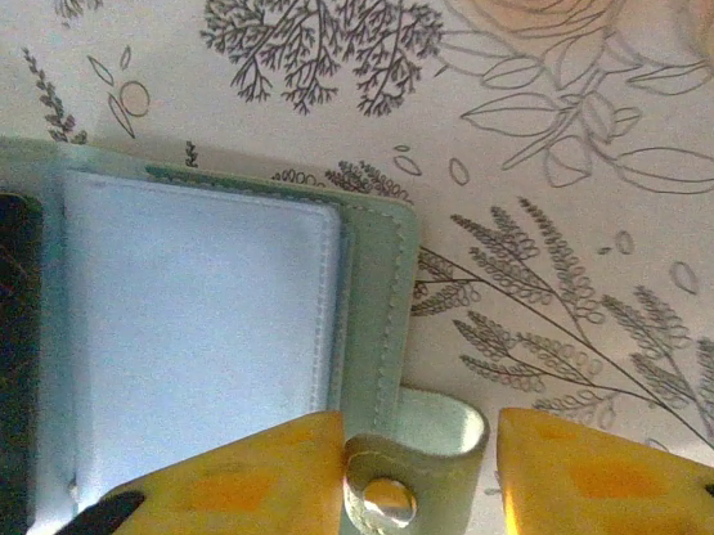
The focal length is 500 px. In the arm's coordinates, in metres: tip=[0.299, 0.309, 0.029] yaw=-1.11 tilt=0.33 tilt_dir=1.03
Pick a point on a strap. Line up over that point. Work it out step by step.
Strap: pixel (409, 481)
Where the gripper would land: (421, 435)
Gap right in the picture ≈ 0.000 m
Gap up in the picture ≈ -0.003 m
Picture right, in the arm's axes = (cos(yaw), sin(yaw)) = (cos(-1.11), sin(-1.11)) = (0.445, -0.896)
Picture up, in the arm's axes = (-sin(yaw), cos(yaw)) = (0.896, 0.445)
Move = gap right * picture right + gap up * picture up = 0.000 * (0.445, -0.896) + (-0.003) * (0.896, 0.445) = (-0.003, -0.001) m
Goal = tip + move = (0.299, 0.309) + (-0.003, -0.001) = (0.296, 0.308) m
Length of the move = sqrt((-0.003)^2 + (-0.001)^2) = 0.003 m
Lined up before moving (within 0.02 m)? 0.003 < 0.02, so yes
